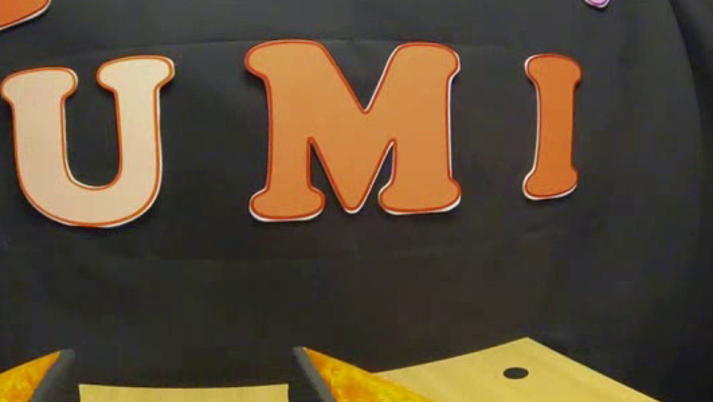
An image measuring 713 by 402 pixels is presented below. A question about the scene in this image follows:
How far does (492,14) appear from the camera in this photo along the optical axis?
755 millimetres

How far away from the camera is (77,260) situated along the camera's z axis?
59.0 centimetres

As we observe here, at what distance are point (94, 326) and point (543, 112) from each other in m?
0.95

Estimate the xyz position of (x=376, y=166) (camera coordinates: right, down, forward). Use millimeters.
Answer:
(34, -63, 706)

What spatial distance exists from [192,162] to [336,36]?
33.5 cm

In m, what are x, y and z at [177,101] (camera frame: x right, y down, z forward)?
(-0.269, -0.176, 0.601)

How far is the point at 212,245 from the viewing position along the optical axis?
656mm

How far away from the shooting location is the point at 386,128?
0.70 m

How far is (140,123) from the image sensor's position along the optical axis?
583 mm

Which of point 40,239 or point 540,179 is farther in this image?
point 540,179

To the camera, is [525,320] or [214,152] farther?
[525,320]

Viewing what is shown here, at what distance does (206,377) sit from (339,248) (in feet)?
1.15

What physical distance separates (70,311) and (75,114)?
38.9cm

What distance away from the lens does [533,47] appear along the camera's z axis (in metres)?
0.78

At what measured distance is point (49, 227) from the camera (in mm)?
567

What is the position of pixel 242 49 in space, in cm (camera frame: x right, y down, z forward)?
(-16.8, -27.4, 62.5)

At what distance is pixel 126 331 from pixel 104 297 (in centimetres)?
8.1

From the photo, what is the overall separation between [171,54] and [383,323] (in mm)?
640

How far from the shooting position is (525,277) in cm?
85.1

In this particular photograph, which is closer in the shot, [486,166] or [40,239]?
[40,239]

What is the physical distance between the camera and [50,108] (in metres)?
0.53
